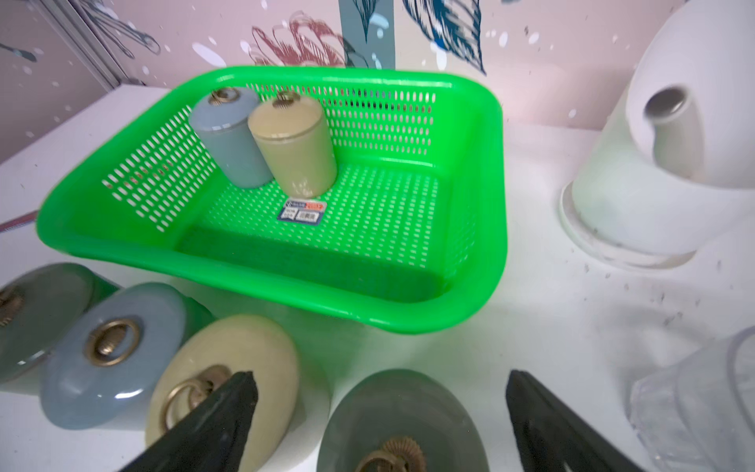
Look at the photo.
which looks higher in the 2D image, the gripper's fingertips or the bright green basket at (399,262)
The bright green basket at (399,262).

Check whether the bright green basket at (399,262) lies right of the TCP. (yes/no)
Yes.

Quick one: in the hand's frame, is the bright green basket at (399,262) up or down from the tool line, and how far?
59 millimeters down.

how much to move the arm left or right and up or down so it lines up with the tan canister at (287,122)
94 millimeters to the left; 62 millimeters up.

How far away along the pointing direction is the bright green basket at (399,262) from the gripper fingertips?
Approximately 169 millimeters.

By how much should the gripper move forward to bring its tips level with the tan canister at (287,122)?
Approximately 223 millimeters.

